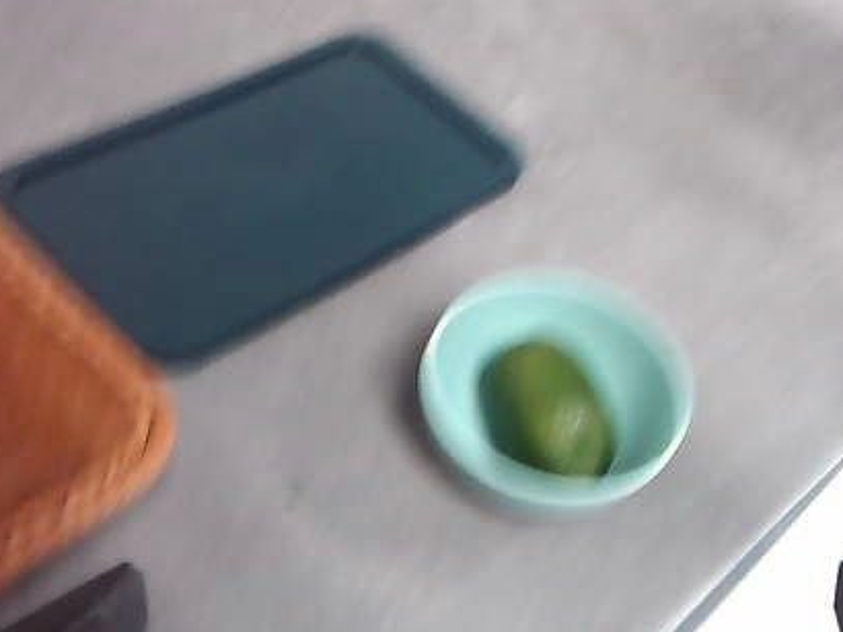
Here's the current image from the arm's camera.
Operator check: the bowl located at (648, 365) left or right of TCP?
Right.
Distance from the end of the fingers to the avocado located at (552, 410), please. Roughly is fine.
31 centimetres.
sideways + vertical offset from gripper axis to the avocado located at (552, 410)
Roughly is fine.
Right by 3 centimetres / down by 10 centimetres.
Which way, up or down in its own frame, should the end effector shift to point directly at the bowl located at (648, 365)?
Down.
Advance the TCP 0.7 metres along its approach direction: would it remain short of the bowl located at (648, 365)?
No.
